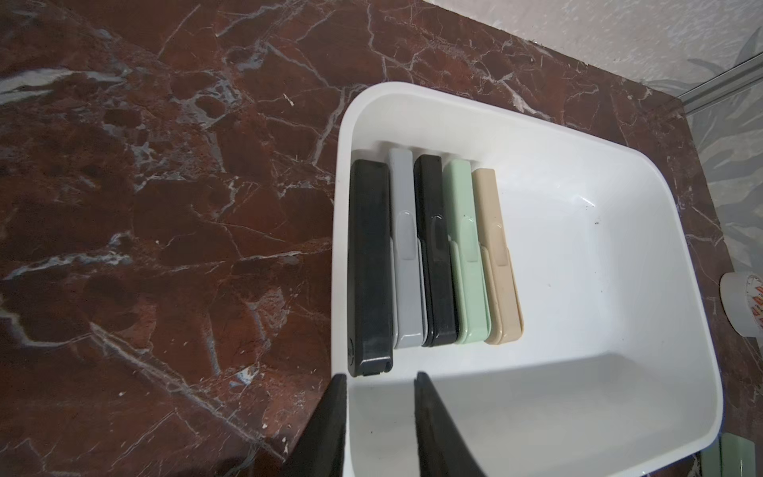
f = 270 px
Would the storage box at pixel (578, 136) be cut away before the middle if you cropped the photo bit by bit from its left side?
=> No
Would cropping away the left half of the photo leave the part of the storage box at pixel (578, 136) in it?
=> Yes
